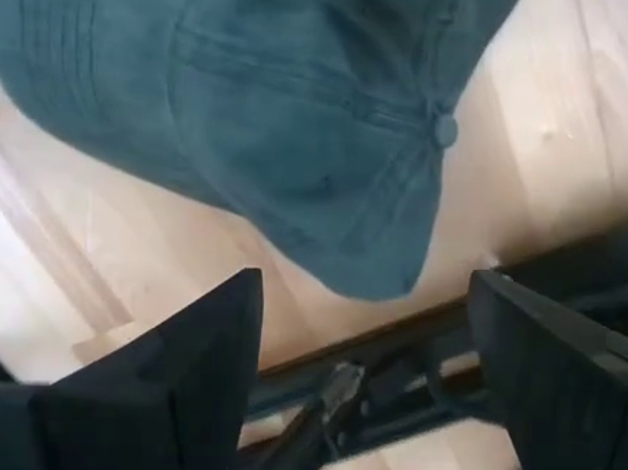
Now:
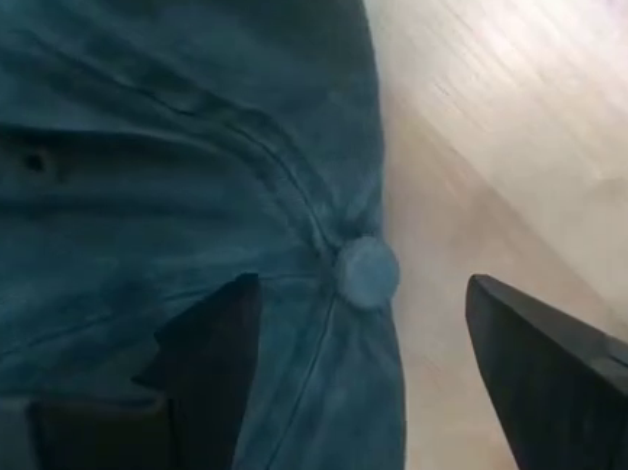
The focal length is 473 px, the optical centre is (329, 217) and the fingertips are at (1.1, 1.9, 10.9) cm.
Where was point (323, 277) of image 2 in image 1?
[424, 126]
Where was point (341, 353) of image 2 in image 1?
[420, 163]
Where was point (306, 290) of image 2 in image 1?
[412, 130]
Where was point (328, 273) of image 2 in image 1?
[427, 125]
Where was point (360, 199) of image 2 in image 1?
[451, 99]
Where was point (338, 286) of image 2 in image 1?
[432, 131]
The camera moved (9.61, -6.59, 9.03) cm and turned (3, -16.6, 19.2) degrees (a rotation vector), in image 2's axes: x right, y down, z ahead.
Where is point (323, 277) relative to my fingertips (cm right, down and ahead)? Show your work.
Match in image 1: (424, 126)
Lens distortion: small
With the camera's turn undone = (424, 126) rotated by (-3, 16.6, -19.2) degrees = (539, 91)
Disparity in x = 539 − 323 = 216 px
Pixels from centre = 539 − 329 = 210 px
Depth = (focal length × move right − pixels from centre × move ahead) ÷ disparity = (473 × 9.61 − 210 × 9.03) ÷ 216 = (4545.53 − 1896.3) ÷ 216 = 2649.23 ÷ 216 = 12.3 cm
Right of the camera = (x − centre x) × depth ÷ focal length = (323 − 329) × 12.3 ÷ 473 = -0.2 cm
Down from the camera = (y − centre y) × depth ÷ focal length = (277 − 217) × 12.3 ÷ 473 = 1.6 cm
From the fingertips = (right, down, depth) − fingertips = (-0.2, 1.6, 12.3) − (1.1, 1.9, 10.9) = (-1.3, -0.3, 1.4) cm
Between the fingers? maybe
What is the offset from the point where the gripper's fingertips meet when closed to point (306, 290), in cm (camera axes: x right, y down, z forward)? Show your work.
Match in image 1: (412, 130)
Lens distortion: small
With the camera's turn undone = (412, 130) rotated by (-3, 16.6, -19.2) degrees = (527, 100)
Disparity in x = 527 − 306 = 221 px
Pixels from centre = 527 − 329 = 198 px
Depth = (focal length × move right − pixels from centre × move ahead) ÷ disparity = (473 × 9.61 − 198 × 9.03) ÷ 221 = (4545.53 − 1787.94) ÷ 221 = 2757.59 ÷ 221 = 12.5 cm
Right of the camera = (x − centre x) × depth ÷ focal length = (306 − 329) × 12.5 ÷ 473 = -0.6 cm
Down from the camera = (y − centre y) × depth ÷ focal length = (290 − 217) × 12.5 ÷ 473 = 1.9 cm
From the fingertips = (right, down, depth) − fingertips = (-0.6, 1.9, 12.5) − (1.1, 1.9, 10.9) = (-1.7, 0.0, 1.6) cm
Between the fingers? maybe
